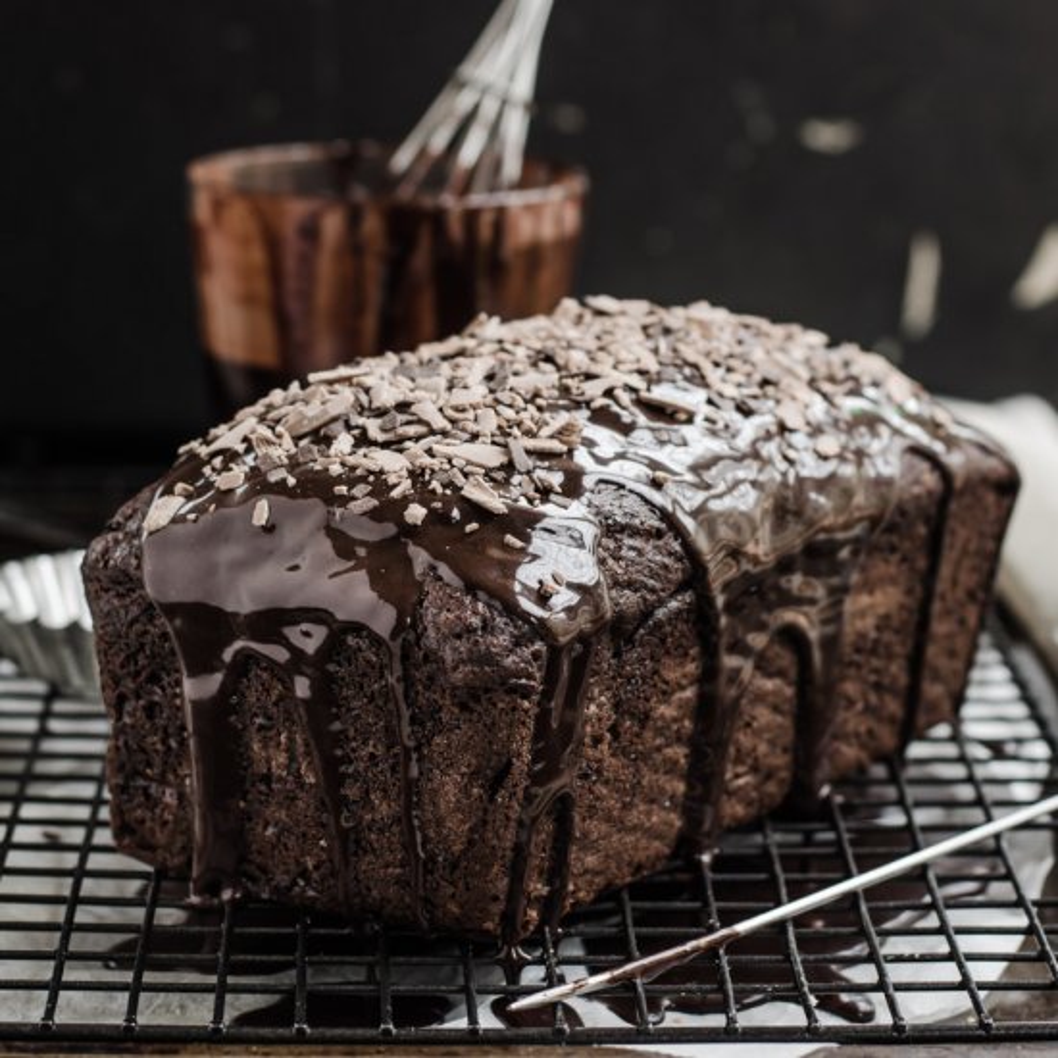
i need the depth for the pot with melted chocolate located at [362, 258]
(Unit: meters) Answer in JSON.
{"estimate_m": 0.677}
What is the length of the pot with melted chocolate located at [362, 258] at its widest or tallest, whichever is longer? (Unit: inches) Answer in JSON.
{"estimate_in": 4.1}
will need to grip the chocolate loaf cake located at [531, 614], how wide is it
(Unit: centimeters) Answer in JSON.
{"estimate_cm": 12.1}
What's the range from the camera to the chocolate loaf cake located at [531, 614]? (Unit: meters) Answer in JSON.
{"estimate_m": 0.497}
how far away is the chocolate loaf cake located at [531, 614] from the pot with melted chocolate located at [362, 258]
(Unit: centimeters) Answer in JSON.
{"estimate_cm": 20.7}
